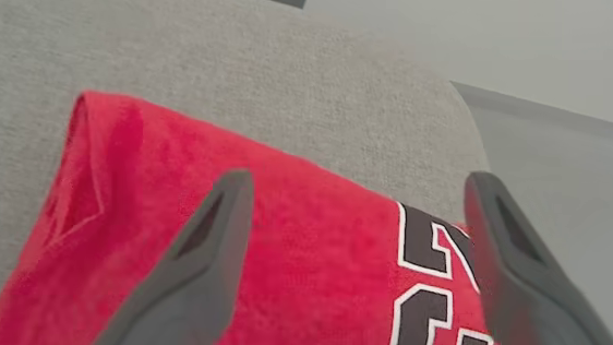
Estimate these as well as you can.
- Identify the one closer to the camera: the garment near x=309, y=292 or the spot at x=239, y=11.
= garment near x=309, y=292
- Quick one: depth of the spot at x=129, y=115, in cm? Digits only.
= 20.1
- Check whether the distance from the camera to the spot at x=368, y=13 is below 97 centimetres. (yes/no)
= yes
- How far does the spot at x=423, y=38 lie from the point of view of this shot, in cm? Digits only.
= 68.3
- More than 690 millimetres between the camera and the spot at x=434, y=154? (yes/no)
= no
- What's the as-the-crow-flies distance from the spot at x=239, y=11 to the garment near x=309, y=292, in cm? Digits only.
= 20.7
